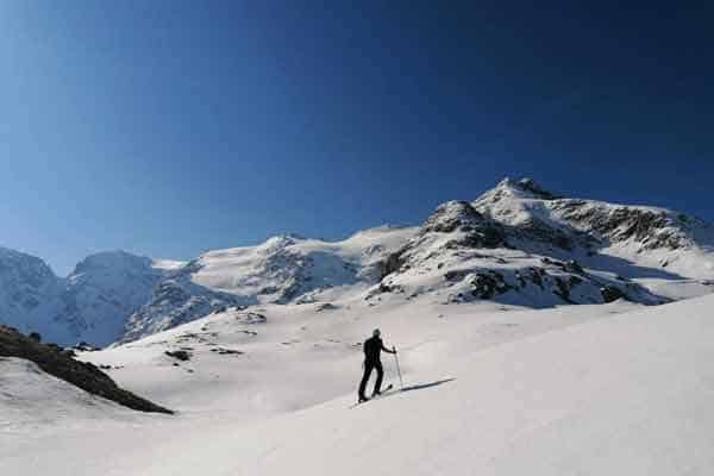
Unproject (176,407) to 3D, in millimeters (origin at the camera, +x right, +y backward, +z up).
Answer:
(-12597, -30219, -11848)

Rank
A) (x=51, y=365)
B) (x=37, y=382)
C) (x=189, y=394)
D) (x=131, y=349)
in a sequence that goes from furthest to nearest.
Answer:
(x=131, y=349) → (x=189, y=394) → (x=51, y=365) → (x=37, y=382)

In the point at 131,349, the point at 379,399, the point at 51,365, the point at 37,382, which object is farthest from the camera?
the point at 131,349

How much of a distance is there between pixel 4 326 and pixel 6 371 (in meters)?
8.75

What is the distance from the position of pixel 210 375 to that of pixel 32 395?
26925 millimetres

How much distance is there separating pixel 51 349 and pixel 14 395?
998cm

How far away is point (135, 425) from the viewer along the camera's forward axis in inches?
580

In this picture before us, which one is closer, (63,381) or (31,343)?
(63,381)

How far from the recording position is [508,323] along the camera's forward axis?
56625mm

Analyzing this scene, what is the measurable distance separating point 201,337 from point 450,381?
7646 cm

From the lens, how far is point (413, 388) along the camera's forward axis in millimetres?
12047

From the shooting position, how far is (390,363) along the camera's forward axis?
149 ft

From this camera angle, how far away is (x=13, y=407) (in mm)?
12977

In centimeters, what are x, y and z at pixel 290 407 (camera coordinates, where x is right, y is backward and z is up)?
(-449, -2939, -1152)

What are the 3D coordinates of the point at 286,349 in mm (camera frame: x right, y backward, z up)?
(-10028, -61250, -15758)

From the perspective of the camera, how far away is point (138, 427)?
47.2ft

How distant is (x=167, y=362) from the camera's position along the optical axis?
44.4 m

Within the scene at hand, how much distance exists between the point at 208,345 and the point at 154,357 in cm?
1915

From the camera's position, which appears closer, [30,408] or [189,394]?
[30,408]

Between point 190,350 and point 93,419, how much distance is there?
4416cm

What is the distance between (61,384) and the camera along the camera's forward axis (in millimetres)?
16031

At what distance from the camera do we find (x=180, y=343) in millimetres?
69250

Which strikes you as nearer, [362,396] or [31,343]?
[362,396]
